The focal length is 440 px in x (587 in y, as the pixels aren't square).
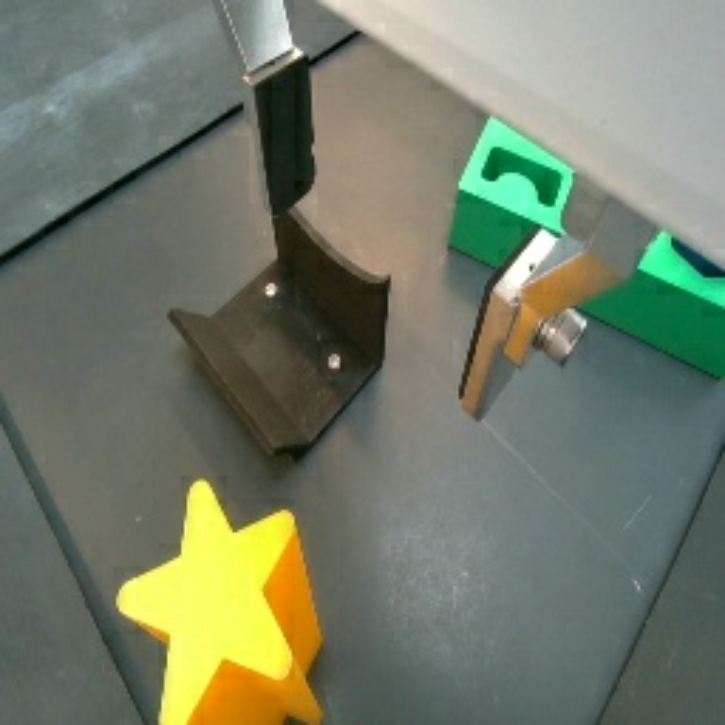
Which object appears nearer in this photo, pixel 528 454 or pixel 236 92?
pixel 528 454

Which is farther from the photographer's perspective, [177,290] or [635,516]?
[177,290]

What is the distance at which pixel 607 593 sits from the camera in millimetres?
272

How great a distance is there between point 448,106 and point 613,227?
457mm

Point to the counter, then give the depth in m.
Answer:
(514, 567), 0.279 m

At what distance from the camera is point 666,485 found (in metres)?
0.30

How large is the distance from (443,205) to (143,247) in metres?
0.28

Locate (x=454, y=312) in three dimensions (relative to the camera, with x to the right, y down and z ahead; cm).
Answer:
(8.3, -3.1, 36.8)

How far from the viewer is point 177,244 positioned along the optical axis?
0.40 m

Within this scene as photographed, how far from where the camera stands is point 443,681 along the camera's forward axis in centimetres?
25.2

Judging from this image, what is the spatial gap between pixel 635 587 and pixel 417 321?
0.20 metres

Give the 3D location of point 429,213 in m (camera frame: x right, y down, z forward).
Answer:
(0.071, -0.106, 0.419)

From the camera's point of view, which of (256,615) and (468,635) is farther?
(468,635)

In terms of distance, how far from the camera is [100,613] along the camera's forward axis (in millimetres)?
267

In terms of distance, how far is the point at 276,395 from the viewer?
325 millimetres

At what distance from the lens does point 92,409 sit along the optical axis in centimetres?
32.8

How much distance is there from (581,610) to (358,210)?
11.89 inches

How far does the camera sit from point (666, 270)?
322 mm
